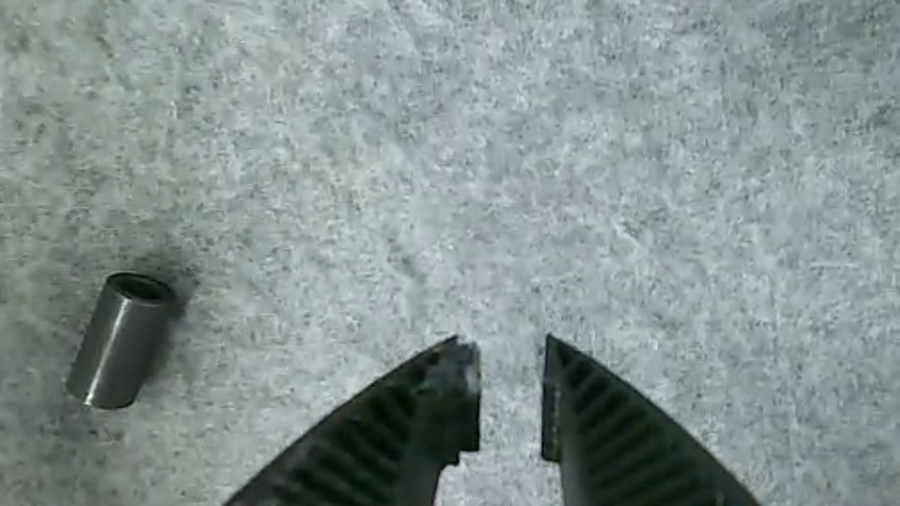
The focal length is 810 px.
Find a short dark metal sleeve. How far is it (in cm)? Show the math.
Position in the image: (136, 307)
Opposite edges: (97, 406), (147, 277)
Size in pixels = √((147 − 97)² + (406 − 277)²) = 138 px
Physical size ≈ 3.7 cm
Distance = focal length × physical size ÷ size in pixels = 810 × 3.7 ÷ 138 = 21.7 cm
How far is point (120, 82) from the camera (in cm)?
21.7
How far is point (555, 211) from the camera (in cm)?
21.4
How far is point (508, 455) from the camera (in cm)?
22.9
